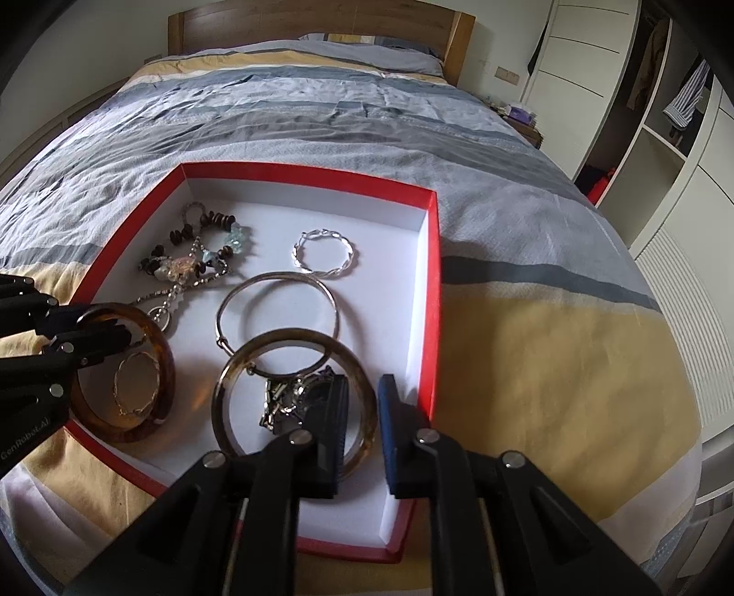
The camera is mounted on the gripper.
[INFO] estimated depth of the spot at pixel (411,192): 18.1 centimetres.
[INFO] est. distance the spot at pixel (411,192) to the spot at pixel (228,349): 15.0 centimetres.
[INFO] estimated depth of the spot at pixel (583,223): 29.3 centimetres.
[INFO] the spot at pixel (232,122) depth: 33.6 centimetres.
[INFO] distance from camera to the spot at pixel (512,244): 21.4 centimetres.
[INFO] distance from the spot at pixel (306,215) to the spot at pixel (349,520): 19.5 centimetres.
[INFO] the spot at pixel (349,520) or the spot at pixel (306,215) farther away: The spot at pixel (306,215).
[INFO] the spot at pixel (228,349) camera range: 13.4 centimetres.
